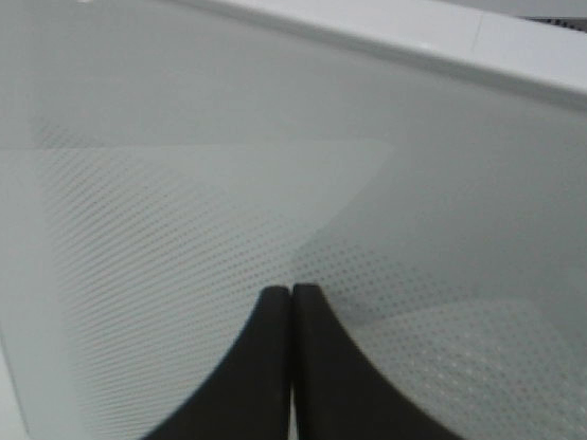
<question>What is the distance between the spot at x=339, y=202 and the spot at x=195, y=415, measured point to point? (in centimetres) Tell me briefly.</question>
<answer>approx 5.7 centimeters</answer>
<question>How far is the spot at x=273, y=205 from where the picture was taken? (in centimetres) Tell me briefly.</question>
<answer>It's 12.4 centimeters away.</answer>
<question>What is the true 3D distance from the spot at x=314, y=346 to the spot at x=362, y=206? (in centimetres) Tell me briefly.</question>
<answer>It's about 3.5 centimeters.</answer>
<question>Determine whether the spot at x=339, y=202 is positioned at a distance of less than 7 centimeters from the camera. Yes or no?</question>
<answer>No.</answer>
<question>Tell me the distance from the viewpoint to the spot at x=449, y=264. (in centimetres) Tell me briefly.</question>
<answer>That's 10.8 centimeters.</answer>
